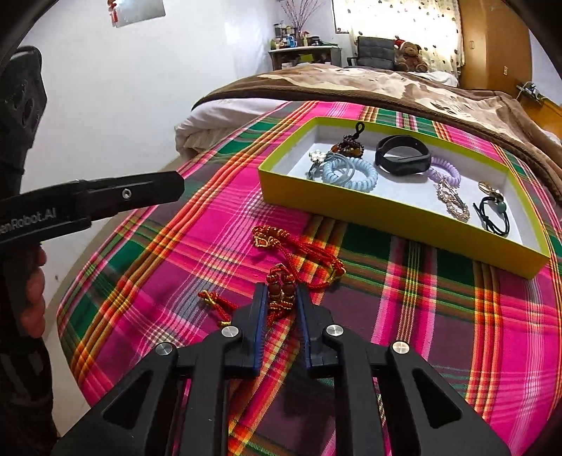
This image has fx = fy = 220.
1. Estimate the camera's range to the plaid tablecloth near [439, 316]. (Unit: m) Roughly is fine.
0.10
2. Am I right that the point at [326, 161] is closer to the camera than the point at [145, 158], or not? Write 1 for yes and 0 for no.
1
3. Would you say the point at [429, 312] sits under 0.04 m away from the camera? Write 1 for yes and 0 for no.
0
4. Let me know the depth of the point at [157, 169]. (Unit: m) Roughly is fine.
1.26
5. I want the one farther from the camera, the point at [299, 375] or the point at [126, 321].
point at [126, 321]
6. What's the camera's distance to the point at [377, 357], in m? Roughly is fine.
0.07
